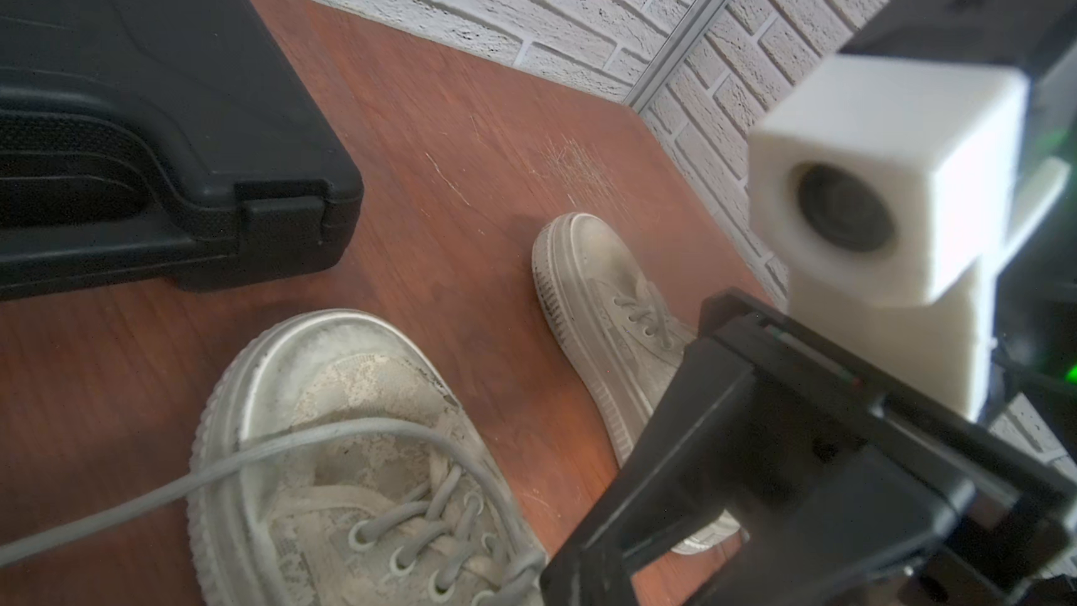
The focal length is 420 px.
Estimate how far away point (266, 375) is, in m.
0.15
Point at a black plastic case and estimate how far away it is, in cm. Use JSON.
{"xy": [177, 164], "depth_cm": 15.0}
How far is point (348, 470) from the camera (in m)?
0.15
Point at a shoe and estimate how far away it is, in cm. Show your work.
Location: (621, 336)
Endpoints: (565, 353), (664, 303)
Apparent size = √((664 − 565)² + (353 − 303)²) = 111 px
Real size ≈ 8.0 cm
Distance = focal length × real size / apparent size = 420 × 8.0 / 111 = 30.3 cm
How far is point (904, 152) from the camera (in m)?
0.06
